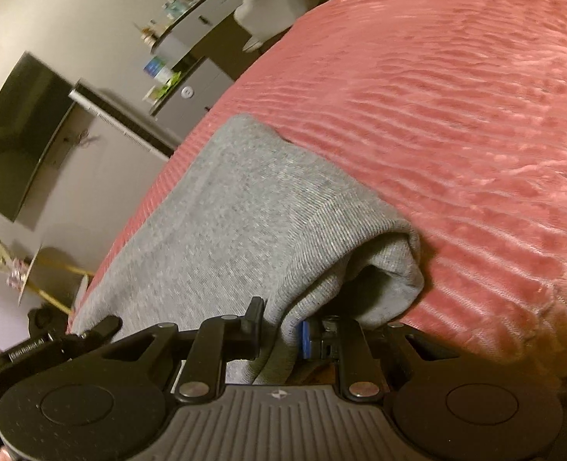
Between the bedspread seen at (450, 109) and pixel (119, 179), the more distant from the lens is pixel (119, 179).
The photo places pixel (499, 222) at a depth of 116 mm.
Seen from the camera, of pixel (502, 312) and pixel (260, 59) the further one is pixel (260, 59).
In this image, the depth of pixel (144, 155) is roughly 1763 mm.
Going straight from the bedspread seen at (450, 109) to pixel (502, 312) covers 145 mm.
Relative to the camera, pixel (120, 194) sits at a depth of 1796 mm.
